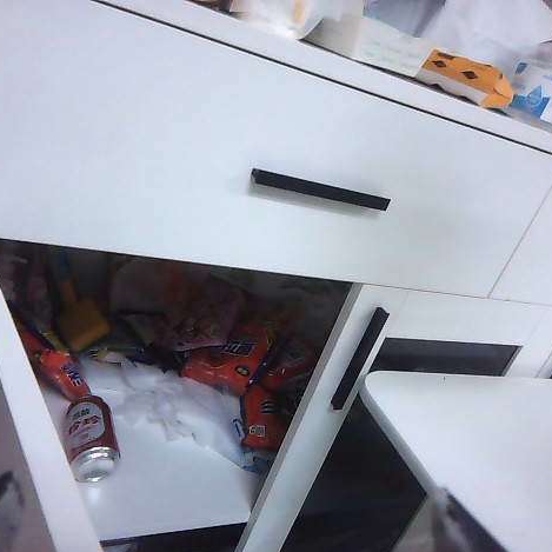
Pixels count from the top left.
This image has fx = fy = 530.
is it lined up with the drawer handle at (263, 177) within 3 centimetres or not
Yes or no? No.
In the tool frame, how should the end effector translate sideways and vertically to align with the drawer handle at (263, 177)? 0.7 centimetres left, 6.4 centimetres down.
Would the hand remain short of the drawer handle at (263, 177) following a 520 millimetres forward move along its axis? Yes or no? No.
